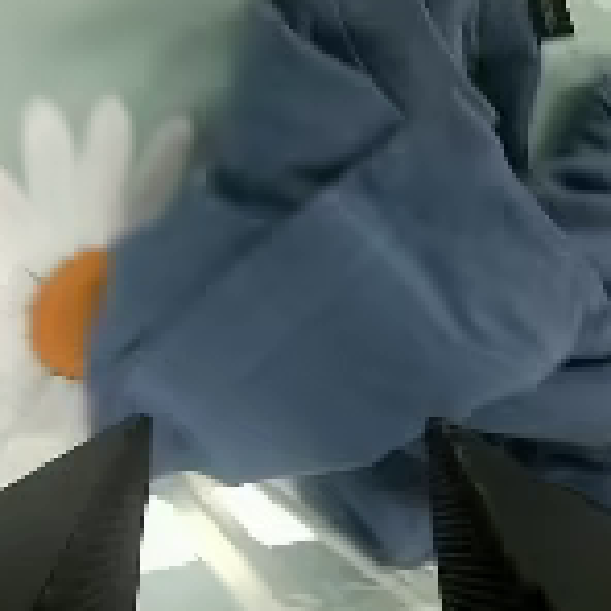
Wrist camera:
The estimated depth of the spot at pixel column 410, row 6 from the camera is 30.2 cm.
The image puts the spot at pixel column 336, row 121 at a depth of 30.0 cm.
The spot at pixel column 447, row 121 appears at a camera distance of 30.3 cm.
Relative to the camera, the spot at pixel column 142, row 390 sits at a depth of 28.9 cm.
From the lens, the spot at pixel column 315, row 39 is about 30.1 cm away.
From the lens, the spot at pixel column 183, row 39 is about 28.0 cm away.
